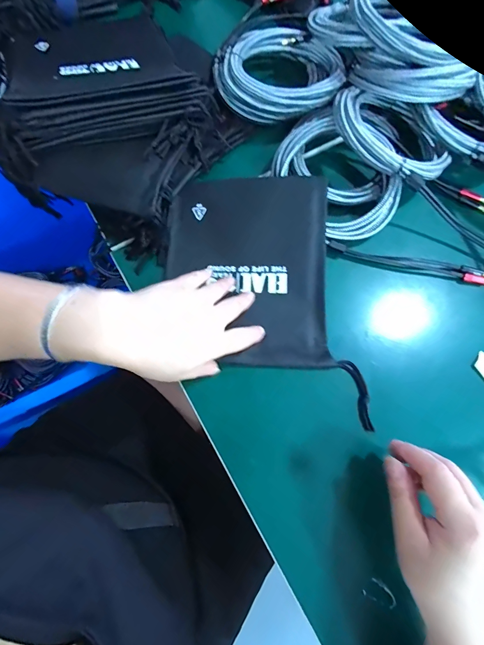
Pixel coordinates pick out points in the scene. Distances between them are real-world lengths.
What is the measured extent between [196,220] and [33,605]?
13.46 inches

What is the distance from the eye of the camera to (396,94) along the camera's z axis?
0.38 meters

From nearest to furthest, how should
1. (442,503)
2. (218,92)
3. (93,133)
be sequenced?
(442,503), (93,133), (218,92)

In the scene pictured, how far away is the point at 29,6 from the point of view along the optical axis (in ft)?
1.37

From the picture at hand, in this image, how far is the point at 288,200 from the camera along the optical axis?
36.8 cm

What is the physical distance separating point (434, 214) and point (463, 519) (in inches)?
13.00

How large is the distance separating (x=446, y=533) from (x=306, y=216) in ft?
1.01

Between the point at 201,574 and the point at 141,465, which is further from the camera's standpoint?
the point at 141,465

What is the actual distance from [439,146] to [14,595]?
552 millimetres

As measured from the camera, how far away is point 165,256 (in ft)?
1.22

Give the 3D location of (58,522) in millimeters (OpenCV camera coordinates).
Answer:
(-125, 135, 219)

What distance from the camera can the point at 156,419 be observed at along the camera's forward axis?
1.558 ft

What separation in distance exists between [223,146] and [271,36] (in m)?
0.16

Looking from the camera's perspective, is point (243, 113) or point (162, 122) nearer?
point (162, 122)

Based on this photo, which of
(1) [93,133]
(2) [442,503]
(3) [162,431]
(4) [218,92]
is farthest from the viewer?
(3) [162,431]

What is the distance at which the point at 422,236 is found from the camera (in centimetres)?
38.4

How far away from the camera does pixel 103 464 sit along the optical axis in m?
0.41

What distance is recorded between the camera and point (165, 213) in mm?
354

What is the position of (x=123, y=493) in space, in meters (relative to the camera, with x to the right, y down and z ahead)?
(-0.143, 0.206, 0.390)

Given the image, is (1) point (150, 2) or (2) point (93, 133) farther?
(1) point (150, 2)

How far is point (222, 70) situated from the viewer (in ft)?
1.31

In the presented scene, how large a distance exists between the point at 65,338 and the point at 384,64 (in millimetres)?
455

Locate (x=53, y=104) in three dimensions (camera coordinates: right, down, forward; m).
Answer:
(-0.188, -0.218, 0.323)
